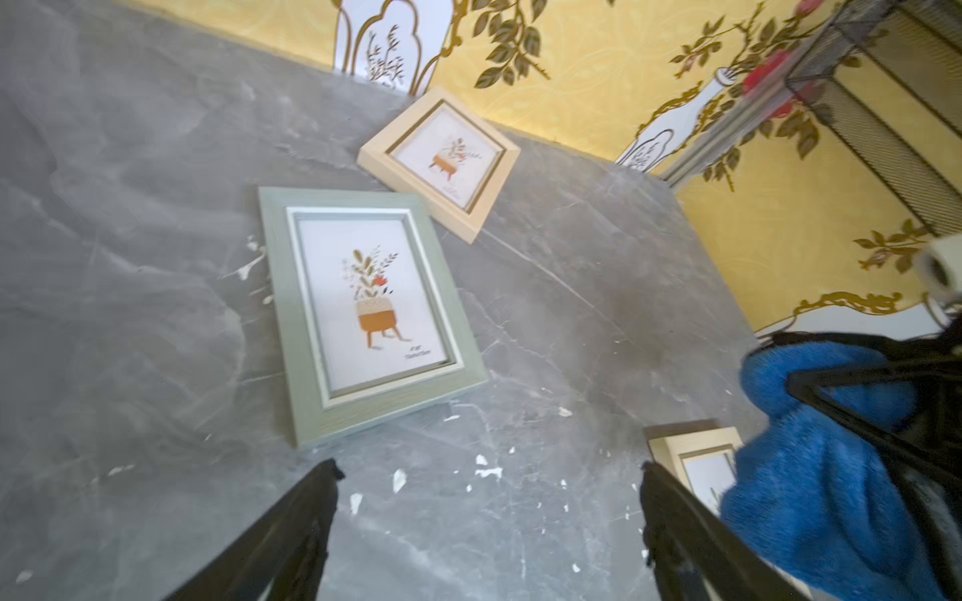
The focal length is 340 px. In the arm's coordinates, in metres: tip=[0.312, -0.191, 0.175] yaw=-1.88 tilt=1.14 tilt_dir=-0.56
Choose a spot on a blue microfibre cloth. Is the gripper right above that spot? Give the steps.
Blue microfibre cloth: at (813, 506)
Going straight down, the gripper lands at: (360, 516)
Offset right in the picture: about 0.203 m
Offset up in the picture: about 0.001 m
Picture right, in the arm's axes = (cos(yaw), sin(yaw)) = (cos(-1.88), sin(-1.88)) = (-0.304, -0.953)
Picture up, in the arm's axes = (-sin(yaw), cos(yaw)) = (0.953, -0.304)
Move = offset right * picture right + offset up * picture up = 0.203 * (-0.304, -0.953) + 0.001 * (0.953, -0.304) = (-0.061, -0.194) m
Target = tip + move = (0.312, -0.191) + (-0.061, -0.194) = (0.251, -0.385) m
Distance to move = sqrt((-0.061)^2 + (-0.194)^2) = 0.203 m
Lined up (within 0.02 m)? 0.203 >= 0.02, so no
